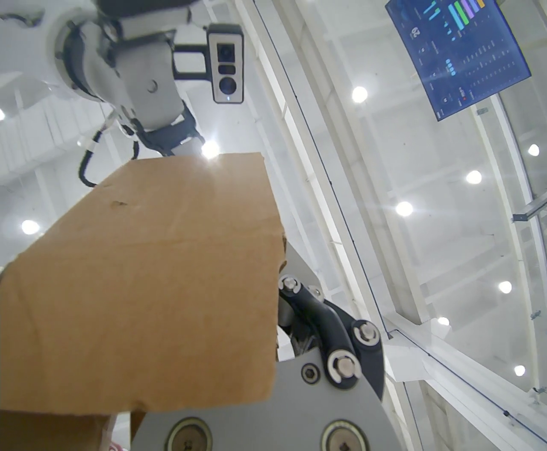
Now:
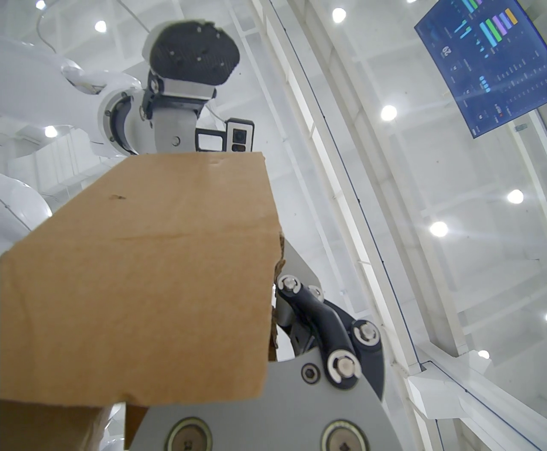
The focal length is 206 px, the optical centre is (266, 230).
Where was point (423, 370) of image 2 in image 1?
[390, 338]
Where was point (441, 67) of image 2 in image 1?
[410, 48]
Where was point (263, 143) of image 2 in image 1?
[235, 124]
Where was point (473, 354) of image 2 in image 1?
[434, 322]
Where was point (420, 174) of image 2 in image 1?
[388, 157]
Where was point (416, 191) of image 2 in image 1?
[383, 173]
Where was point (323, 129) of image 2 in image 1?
[295, 109]
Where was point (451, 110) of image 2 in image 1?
[419, 93]
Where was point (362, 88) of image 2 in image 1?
[333, 68]
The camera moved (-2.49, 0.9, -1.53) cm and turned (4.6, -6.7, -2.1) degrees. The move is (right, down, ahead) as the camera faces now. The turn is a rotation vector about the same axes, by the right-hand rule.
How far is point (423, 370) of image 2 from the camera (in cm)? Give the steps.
Match in image 1: (390, 338)
Lens distortion: too large to triangulate
Depth by eye ≈ 351.1 cm
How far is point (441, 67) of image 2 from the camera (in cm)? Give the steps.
Match in image 1: (410, 48)
Lens distortion: too large to triangulate
Depth by eye ≈ 210.1 cm
